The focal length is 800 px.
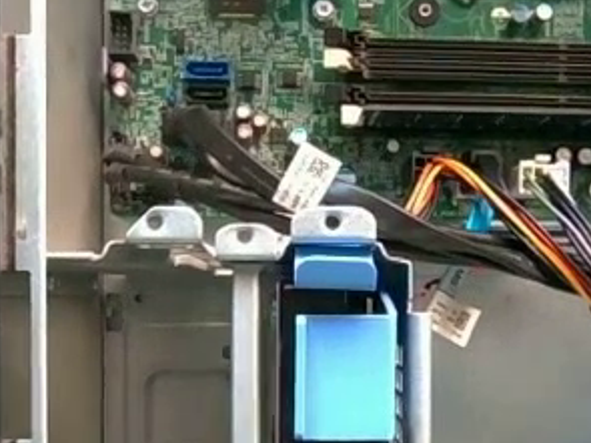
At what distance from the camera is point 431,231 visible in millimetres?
239

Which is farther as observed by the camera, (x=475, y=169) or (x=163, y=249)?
(x=475, y=169)

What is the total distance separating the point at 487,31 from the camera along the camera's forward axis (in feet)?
1.016

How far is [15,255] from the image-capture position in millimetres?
150

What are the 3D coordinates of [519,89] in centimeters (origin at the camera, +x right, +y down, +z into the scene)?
(8.5, -5.0, 30.4)

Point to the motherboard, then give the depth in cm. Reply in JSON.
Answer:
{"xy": [497, 5], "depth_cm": 31.1}

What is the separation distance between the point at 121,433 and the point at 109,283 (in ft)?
0.194

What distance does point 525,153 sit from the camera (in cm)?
29.8

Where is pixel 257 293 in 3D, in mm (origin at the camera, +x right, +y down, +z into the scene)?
(-8, 15, 164)

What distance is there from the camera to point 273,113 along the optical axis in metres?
0.305

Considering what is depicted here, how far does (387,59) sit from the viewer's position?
300mm

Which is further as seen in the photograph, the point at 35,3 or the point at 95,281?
the point at 95,281

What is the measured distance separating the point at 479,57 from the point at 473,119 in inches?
1.18

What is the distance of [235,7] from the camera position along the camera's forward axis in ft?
1.013

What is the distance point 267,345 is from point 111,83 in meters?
0.169

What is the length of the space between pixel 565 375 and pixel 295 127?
0.150m

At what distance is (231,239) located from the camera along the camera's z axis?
162 millimetres

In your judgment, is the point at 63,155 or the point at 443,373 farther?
the point at 443,373
